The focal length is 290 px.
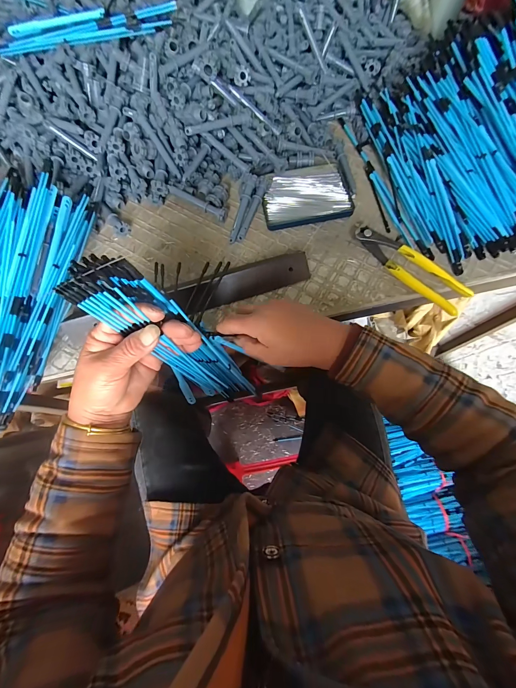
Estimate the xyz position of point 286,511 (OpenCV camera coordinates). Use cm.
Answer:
(3.1, 18.3, 31.2)

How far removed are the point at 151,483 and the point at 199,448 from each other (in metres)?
0.098

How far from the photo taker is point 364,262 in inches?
15.46

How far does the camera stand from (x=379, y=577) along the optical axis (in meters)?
0.186

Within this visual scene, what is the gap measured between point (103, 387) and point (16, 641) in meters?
0.191

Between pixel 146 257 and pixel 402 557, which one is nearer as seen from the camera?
pixel 402 557

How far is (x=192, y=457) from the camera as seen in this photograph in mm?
499

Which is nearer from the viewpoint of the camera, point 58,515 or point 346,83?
point 58,515

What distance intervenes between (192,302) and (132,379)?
12.7cm

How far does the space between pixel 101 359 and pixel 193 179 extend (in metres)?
0.317

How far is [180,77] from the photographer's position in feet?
1.355

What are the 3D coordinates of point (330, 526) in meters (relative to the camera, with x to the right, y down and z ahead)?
(0.067, 0.167, 0.263)

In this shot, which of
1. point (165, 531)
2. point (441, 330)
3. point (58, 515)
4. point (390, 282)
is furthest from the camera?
point (441, 330)

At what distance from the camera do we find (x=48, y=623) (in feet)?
0.729

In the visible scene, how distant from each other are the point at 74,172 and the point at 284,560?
1.788 feet

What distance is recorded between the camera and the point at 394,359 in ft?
0.862

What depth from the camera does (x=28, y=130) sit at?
1.264 feet

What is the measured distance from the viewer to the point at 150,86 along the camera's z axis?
15.61 inches

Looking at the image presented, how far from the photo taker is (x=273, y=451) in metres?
1.024

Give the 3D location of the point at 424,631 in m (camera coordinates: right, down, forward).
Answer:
(0.088, 0.152, 0.151)

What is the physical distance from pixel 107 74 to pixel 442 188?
1.616 feet

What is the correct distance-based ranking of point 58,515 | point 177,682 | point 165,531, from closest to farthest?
point 177,682
point 58,515
point 165,531

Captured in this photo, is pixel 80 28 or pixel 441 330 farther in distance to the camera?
pixel 441 330
